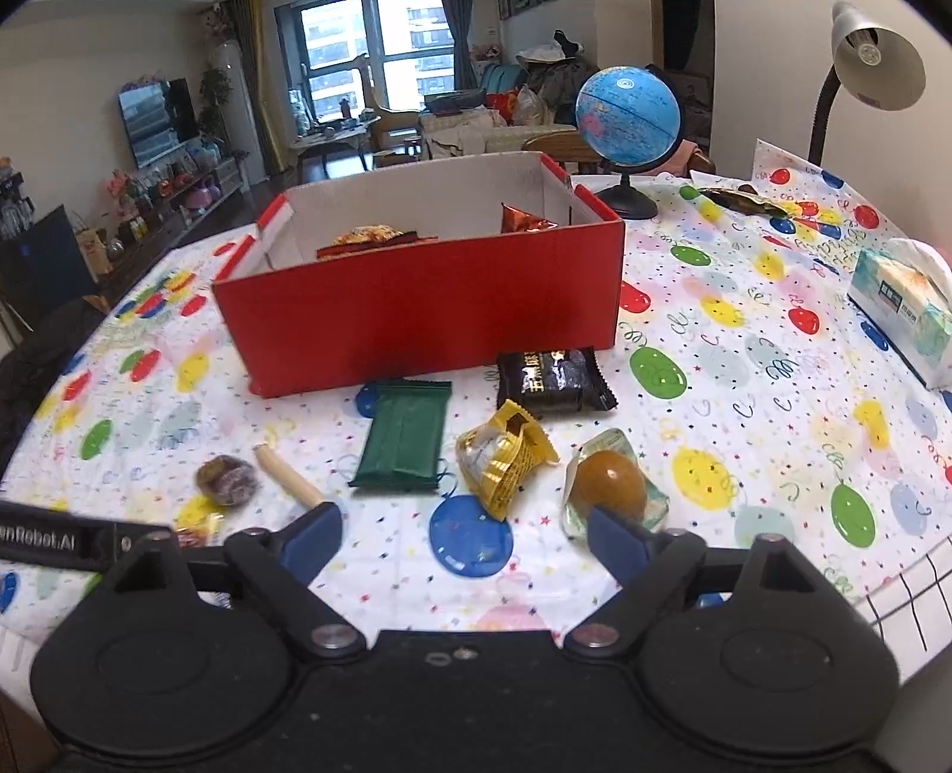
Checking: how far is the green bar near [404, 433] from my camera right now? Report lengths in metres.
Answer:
That's 0.268 metres.
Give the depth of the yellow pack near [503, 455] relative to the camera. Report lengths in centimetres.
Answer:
The yellow pack near [503, 455] sits about 21.9 centimetres away.
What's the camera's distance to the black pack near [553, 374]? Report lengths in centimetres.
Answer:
27.2 centimetres, roughly.
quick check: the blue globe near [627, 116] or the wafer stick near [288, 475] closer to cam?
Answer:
The wafer stick is the nearer one.
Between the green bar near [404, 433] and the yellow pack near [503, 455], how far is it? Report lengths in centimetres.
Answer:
Close to 7.5 centimetres.
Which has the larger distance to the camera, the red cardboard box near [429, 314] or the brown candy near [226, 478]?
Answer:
The red cardboard box is farther.
